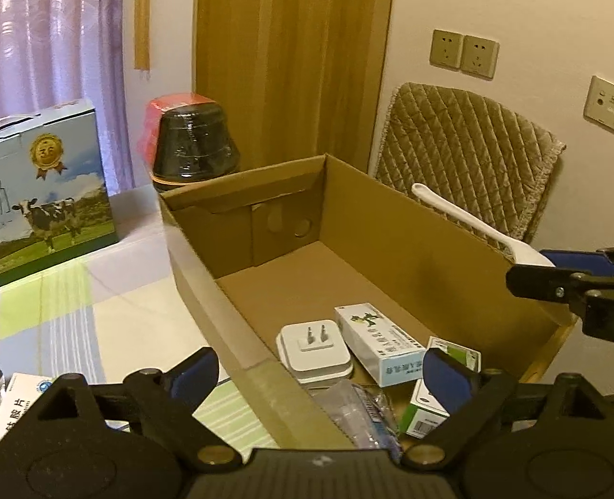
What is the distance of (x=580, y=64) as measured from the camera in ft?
1.526

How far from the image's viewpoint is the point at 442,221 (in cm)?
32.6

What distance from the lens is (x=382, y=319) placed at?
0.335m

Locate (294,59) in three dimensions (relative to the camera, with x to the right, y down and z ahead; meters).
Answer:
(-0.031, -0.407, 0.690)

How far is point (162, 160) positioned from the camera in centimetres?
44.6

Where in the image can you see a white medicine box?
(17, 404)

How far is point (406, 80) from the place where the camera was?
2.674ft

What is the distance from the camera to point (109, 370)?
31.0cm

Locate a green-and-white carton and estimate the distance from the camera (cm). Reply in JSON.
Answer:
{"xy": [424, 409], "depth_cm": 22.9}

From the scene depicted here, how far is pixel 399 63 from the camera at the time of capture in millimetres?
811

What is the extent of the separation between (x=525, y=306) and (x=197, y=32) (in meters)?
0.649

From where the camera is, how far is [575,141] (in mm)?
533

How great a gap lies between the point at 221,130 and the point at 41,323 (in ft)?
1.129

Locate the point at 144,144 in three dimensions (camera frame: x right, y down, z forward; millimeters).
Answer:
(-241, -158, 480)

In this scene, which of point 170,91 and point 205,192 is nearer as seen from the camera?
point 205,192

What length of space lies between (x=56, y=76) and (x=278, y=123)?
945 mm

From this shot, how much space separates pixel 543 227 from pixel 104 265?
817mm

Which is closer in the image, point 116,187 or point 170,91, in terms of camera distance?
point 170,91
